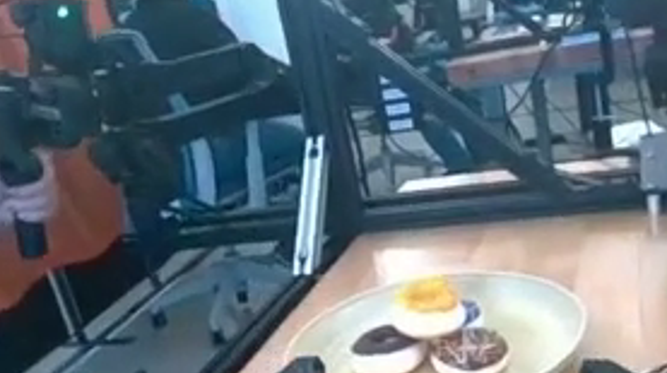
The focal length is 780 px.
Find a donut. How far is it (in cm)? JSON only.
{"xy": [384, 352], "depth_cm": 50.2}
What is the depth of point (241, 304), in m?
0.678
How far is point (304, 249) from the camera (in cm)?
72.2
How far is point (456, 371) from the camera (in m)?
0.477
